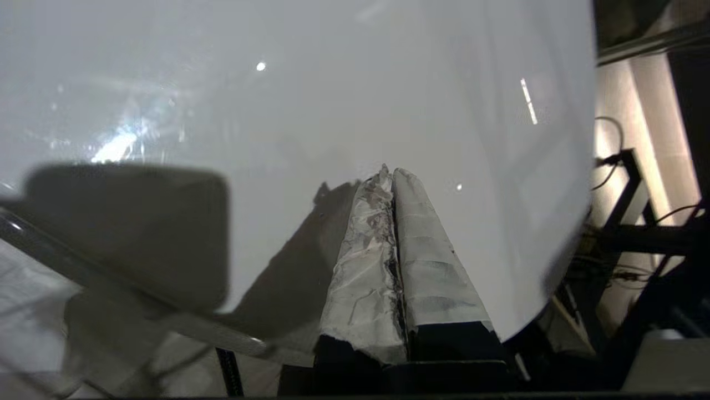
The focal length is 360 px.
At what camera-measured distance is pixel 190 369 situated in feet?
1.743

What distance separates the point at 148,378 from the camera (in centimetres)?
50.2

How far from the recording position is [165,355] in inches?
20.54

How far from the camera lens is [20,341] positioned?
1.397 feet

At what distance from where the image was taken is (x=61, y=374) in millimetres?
444

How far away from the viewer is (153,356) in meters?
0.509

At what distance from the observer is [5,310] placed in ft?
1.375

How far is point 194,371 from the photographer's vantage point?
53.0 cm

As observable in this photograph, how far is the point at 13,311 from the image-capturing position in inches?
16.66
